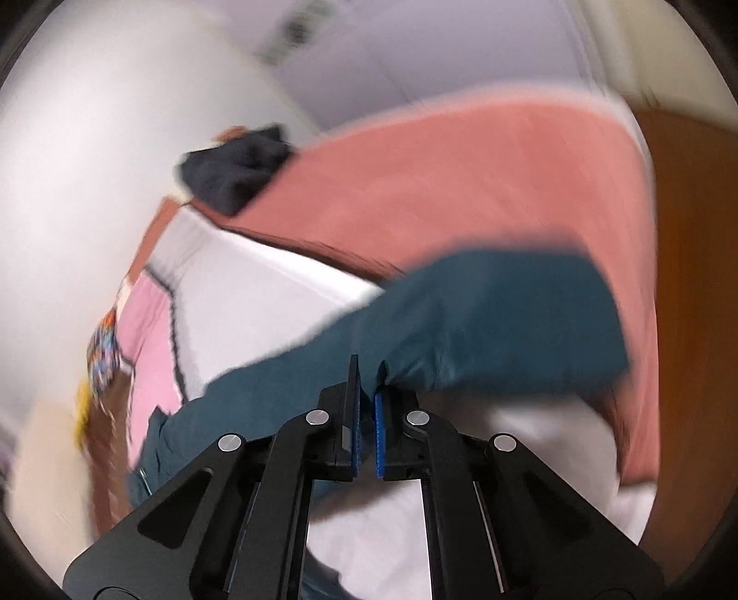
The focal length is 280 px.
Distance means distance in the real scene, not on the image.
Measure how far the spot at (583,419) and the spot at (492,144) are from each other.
~12.9 in

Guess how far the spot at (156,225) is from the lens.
~47.1 in

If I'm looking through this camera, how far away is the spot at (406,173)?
~15.0 in

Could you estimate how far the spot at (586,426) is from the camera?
~4.8 in

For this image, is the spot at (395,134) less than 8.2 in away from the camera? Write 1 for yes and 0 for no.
0

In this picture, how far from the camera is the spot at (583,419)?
~4.9 in

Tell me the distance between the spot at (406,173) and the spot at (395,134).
~7.1 in

